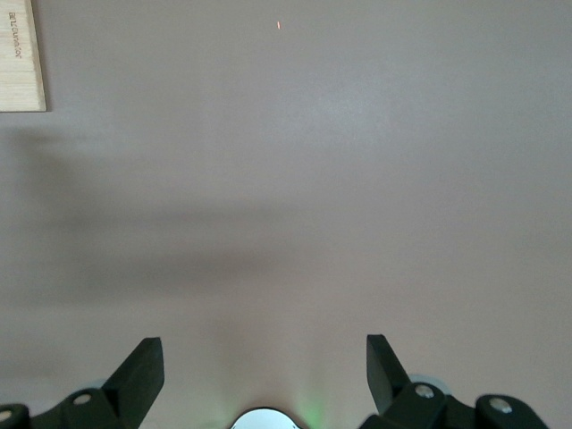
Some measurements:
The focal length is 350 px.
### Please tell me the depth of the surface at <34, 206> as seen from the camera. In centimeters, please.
64.4 cm.

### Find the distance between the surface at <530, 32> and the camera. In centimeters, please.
57.9 cm.

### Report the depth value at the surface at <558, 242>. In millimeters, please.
645 mm.

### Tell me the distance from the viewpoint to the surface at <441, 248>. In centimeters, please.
65.1 cm.

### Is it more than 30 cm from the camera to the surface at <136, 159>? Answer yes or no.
Yes.

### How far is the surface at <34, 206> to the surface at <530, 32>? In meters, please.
0.935 m.

